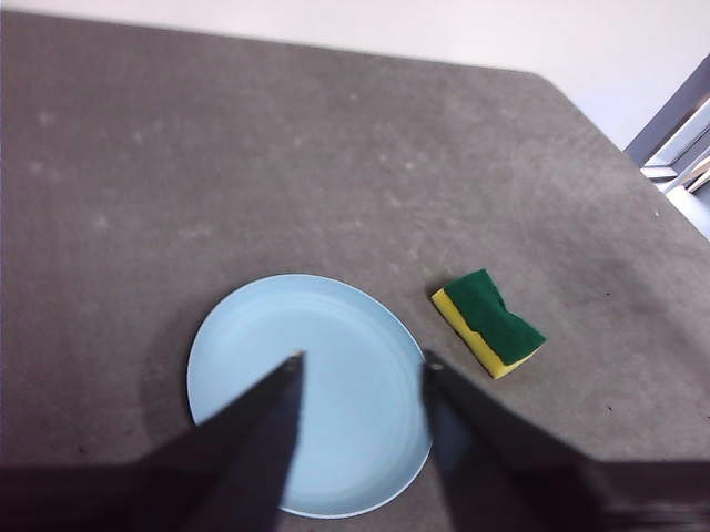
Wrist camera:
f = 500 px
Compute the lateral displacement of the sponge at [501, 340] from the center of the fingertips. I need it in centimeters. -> Approximately 13.2 centimeters right.
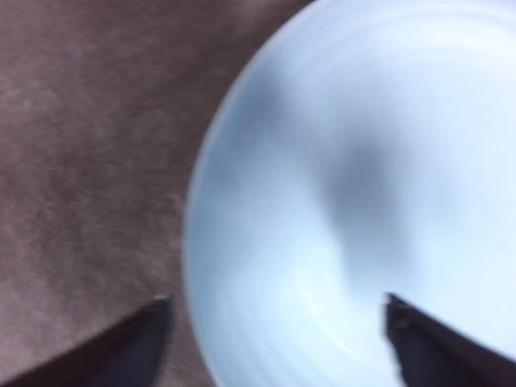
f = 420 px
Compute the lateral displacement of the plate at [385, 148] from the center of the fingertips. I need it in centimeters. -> Approximately 4.5 centimeters right.
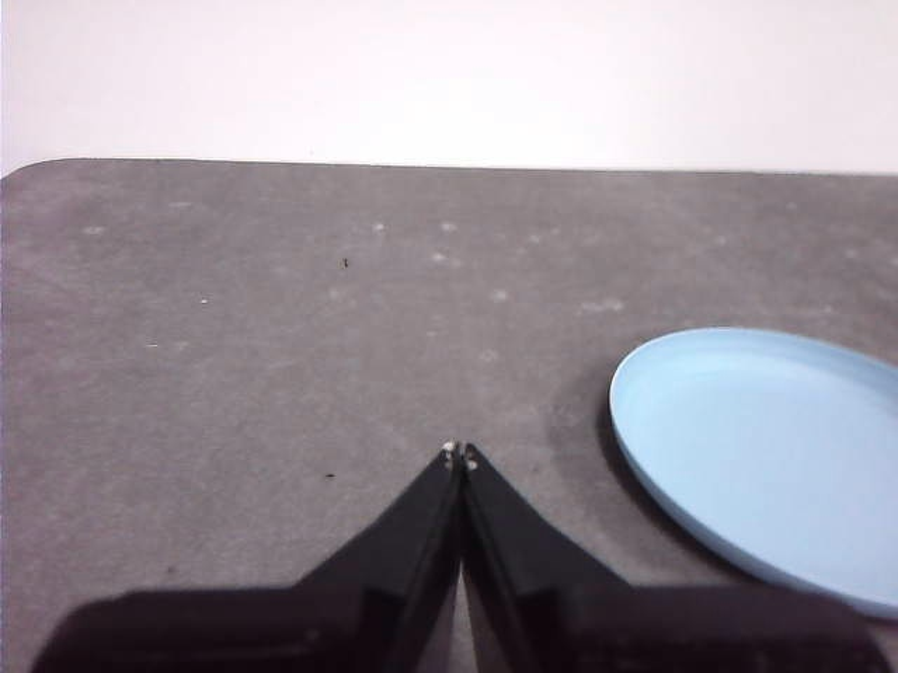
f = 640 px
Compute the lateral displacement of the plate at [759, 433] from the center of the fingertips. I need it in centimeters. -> Approximately 16.5 centimeters right.
